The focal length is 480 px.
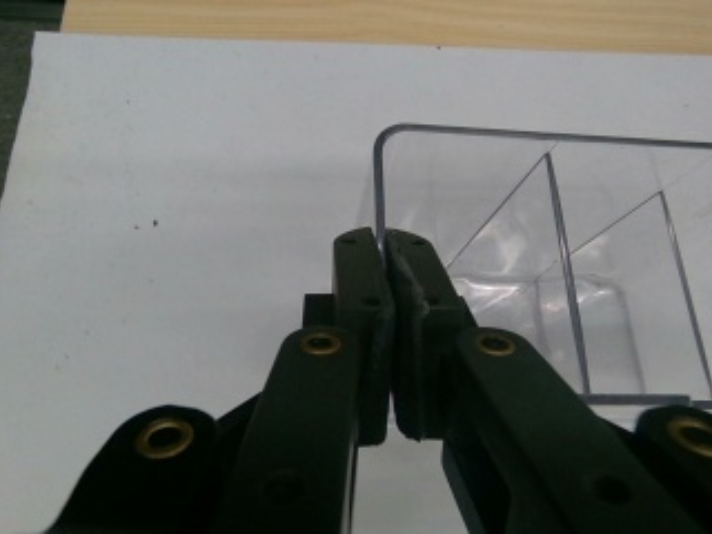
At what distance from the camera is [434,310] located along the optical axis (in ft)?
0.273

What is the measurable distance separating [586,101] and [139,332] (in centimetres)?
24.5

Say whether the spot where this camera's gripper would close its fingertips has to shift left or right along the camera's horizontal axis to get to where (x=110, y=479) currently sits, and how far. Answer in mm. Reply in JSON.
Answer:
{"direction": "left", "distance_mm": 34}

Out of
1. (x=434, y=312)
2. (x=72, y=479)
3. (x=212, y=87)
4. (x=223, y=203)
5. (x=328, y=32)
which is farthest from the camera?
(x=328, y=32)

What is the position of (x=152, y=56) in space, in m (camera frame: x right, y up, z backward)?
(-0.100, 0.103, -0.234)

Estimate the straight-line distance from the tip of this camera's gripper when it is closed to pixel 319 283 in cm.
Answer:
9.3

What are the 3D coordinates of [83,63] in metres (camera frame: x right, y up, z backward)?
(-0.131, 0.098, -0.228)

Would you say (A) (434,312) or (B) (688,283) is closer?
(A) (434,312)

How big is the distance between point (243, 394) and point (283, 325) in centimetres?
3.1

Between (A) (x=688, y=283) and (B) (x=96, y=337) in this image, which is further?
(A) (x=688, y=283)

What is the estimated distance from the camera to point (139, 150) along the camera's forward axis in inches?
8.47

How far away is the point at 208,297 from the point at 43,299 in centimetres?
6.4

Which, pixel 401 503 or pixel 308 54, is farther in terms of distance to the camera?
pixel 308 54

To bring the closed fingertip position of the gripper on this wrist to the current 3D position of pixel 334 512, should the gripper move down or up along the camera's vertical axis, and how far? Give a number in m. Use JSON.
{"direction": "down", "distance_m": 0.017}

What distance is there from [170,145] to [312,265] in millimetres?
87

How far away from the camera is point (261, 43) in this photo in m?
0.245

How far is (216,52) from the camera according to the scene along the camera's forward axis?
240 millimetres

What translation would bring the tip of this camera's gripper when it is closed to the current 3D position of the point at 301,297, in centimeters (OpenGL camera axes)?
(-3.0, -0.5, -8.7)

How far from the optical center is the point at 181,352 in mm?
187

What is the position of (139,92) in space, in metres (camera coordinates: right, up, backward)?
(-0.103, 0.083, -0.226)

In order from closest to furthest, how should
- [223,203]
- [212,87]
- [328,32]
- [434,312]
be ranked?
[434,312], [223,203], [212,87], [328,32]

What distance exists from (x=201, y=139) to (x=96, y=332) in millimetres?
97

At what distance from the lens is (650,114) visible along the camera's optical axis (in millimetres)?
257

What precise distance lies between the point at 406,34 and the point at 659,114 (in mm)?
146

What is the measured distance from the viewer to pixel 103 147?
21.3 cm

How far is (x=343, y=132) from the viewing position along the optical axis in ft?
0.760

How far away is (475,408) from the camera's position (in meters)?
0.069
